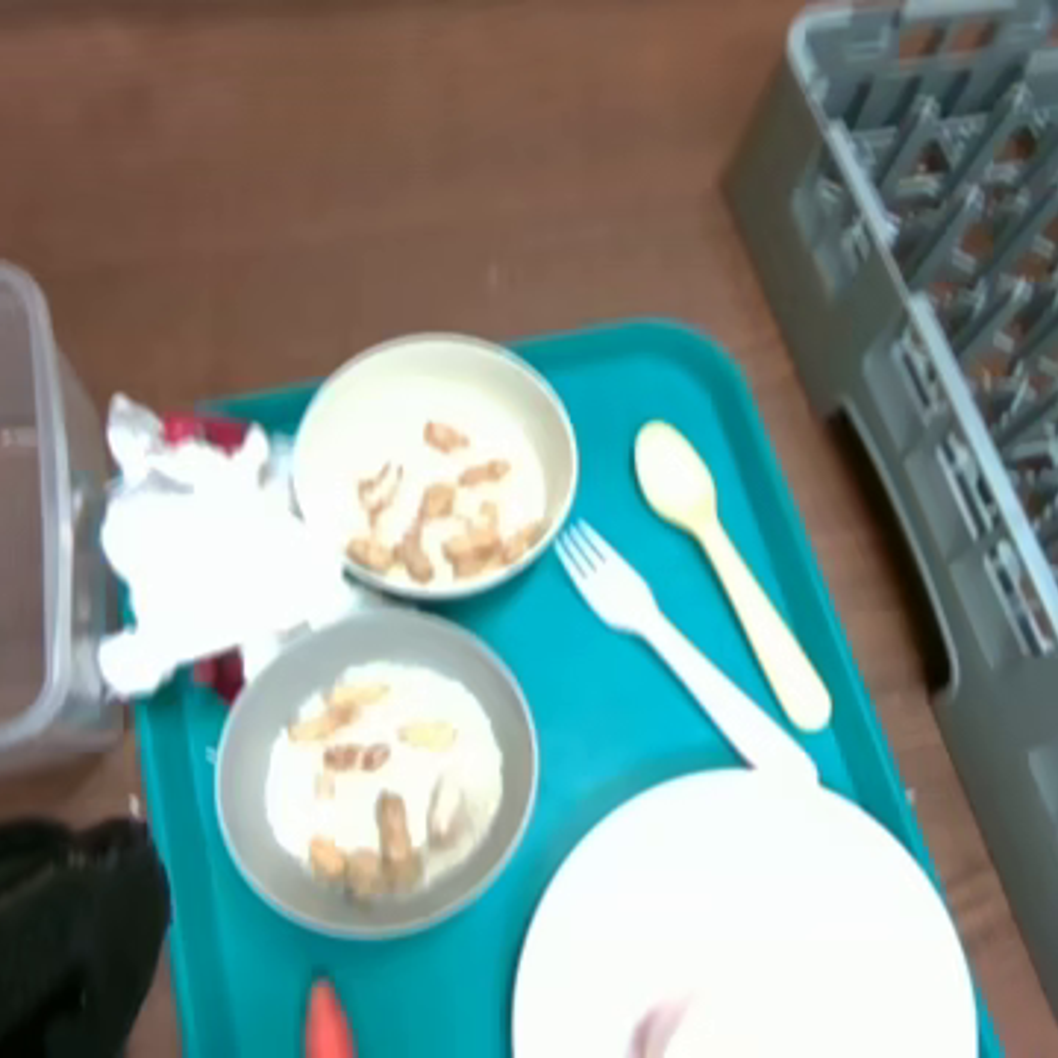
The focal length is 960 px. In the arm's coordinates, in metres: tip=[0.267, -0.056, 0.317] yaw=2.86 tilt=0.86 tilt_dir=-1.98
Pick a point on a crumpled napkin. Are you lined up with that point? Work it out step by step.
Crumpled napkin: at (207, 559)
Where the gripper would land if lowered straight down: (500, 911)
Offset right in the picture ~ -0.122 m
Offset up in the picture ~ 0.125 m
Picture right, in the arm's axes = (cos(yaw), sin(yaw)) = (cos(2.86), sin(2.86)) = (-0.961, 0.278)
Picture up, in the arm's axes = (-sin(yaw), cos(yaw)) = (-0.278, -0.961)
Move = offset right * picture right + offset up * picture up = -0.122 * (-0.961, 0.278) + 0.125 * (-0.278, -0.961) = (0.082, -0.154) m
Goal = tip + move = (0.267, -0.056) + (0.082, -0.154) = (0.349, -0.210) m
Length of the move = sqrt(0.082**2 + (-0.154)**2) = 0.174 m
Lined up (within 0.02 m)? 0.174 >= 0.02, so no
